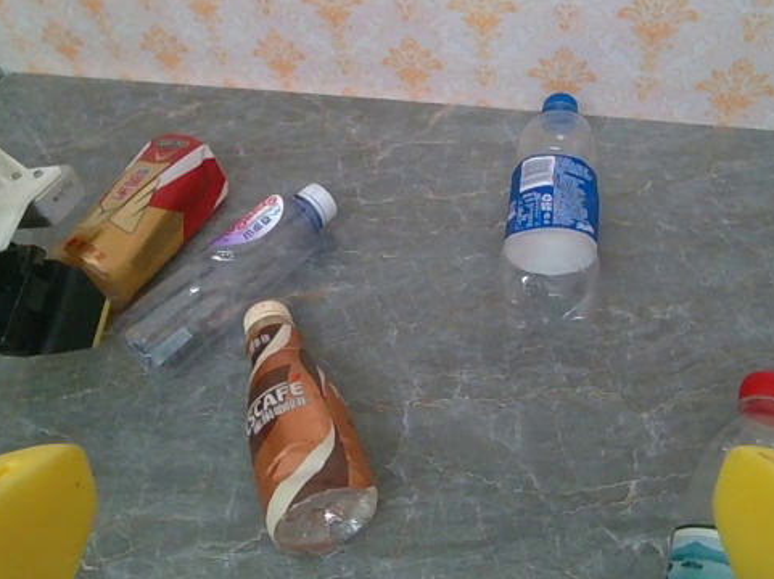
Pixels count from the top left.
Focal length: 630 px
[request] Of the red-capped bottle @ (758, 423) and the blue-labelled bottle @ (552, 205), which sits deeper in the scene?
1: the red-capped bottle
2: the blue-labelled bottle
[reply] 2: the blue-labelled bottle
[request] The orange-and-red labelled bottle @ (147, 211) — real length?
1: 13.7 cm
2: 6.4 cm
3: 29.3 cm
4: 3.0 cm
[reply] 1: 13.7 cm
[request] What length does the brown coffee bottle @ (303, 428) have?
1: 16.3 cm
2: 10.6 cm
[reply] 1: 16.3 cm
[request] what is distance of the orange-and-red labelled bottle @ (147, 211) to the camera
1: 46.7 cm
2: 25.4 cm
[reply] 1: 46.7 cm
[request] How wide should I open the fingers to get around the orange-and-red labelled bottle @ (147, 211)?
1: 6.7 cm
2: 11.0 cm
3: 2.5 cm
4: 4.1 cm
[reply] 1: 6.7 cm
